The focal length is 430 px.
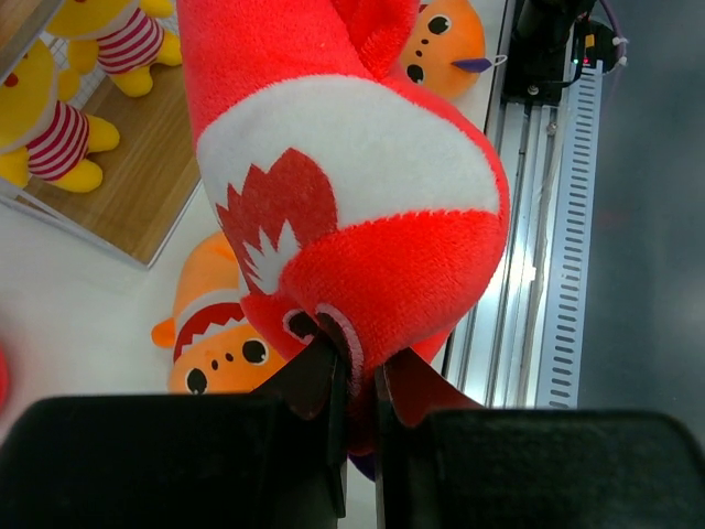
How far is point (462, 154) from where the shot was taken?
0.102 m

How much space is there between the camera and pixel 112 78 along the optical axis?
1.711 ft

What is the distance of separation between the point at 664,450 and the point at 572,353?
0.451 m

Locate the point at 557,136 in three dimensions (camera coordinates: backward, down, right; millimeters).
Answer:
(-508, -153, 237)

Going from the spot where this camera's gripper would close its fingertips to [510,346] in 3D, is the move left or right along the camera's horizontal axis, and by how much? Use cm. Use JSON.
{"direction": "right", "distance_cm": 15.4}

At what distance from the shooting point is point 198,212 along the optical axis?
49.9 centimetres

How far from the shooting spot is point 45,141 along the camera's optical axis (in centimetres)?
43.5

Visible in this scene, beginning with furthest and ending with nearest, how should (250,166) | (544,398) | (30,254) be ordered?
(30,254) > (544,398) > (250,166)

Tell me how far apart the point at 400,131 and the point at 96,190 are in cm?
50.7

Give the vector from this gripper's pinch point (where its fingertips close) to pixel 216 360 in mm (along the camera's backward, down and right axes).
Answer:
(-202, 59, -117)

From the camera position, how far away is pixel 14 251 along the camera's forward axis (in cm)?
49.2

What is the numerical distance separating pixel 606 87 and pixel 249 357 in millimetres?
526

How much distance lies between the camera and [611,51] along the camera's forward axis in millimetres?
541

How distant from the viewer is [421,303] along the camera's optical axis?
95 millimetres

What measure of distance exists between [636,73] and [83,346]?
726mm

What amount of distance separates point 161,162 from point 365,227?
486mm

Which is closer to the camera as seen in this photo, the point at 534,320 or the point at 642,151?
the point at 534,320

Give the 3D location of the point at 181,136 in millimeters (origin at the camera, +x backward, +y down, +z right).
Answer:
(-518, -156, -214)

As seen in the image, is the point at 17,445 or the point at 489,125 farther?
the point at 489,125

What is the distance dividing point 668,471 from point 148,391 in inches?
19.11

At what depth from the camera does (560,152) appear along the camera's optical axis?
1.643 feet

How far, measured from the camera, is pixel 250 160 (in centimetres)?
11.6

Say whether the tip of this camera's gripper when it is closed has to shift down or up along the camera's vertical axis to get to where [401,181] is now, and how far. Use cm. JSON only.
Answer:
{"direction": "up", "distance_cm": 3.8}

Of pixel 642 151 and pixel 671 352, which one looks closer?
pixel 671 352

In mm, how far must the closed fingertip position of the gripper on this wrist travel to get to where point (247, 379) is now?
234

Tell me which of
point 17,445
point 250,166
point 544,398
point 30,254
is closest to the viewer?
point 17,445

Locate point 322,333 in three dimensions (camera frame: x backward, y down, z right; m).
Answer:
(-0.112, 0.018, -0.009)
